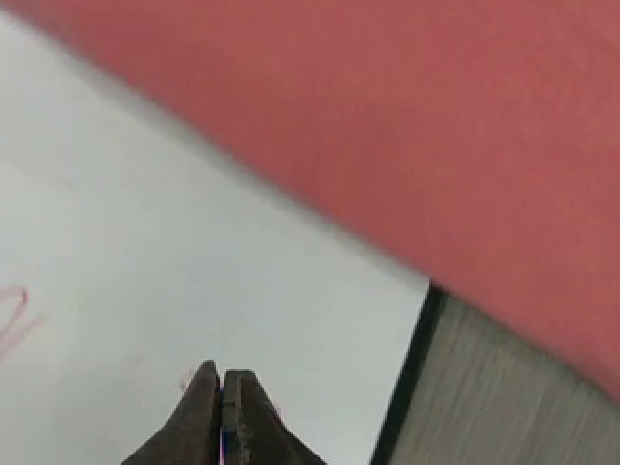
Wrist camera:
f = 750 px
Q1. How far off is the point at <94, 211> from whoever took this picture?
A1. Its depth is about 233 millimetres.

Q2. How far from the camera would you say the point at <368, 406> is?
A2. The camera is 226 millimetres from the point at <368, 406>.

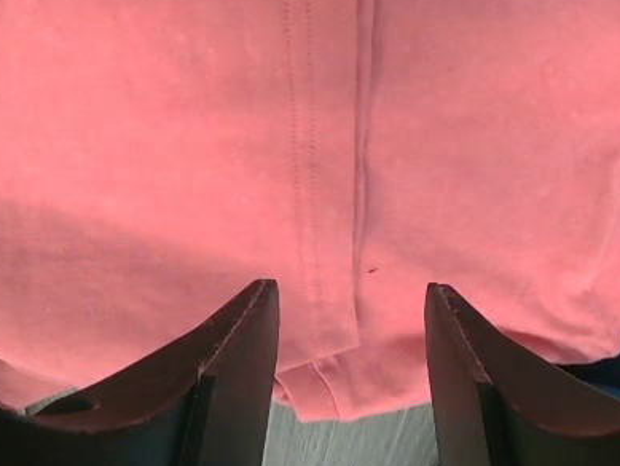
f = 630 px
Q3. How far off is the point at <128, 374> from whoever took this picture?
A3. Its depth is about 90 millimetres.

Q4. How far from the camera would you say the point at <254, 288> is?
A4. The camera is 137 millimetres from the point at <254, 288>.

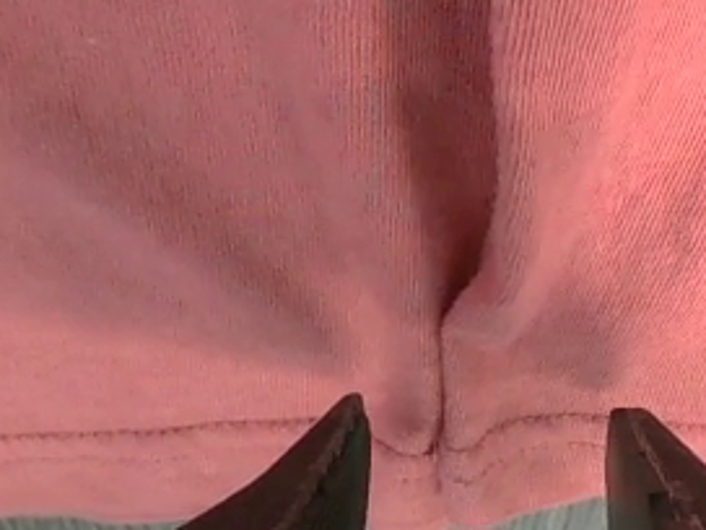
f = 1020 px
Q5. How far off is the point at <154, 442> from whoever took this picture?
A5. Its depth is about 176 millimetres.

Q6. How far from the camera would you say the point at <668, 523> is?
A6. The camera is 92 millimetres from the point at <668, 523>.

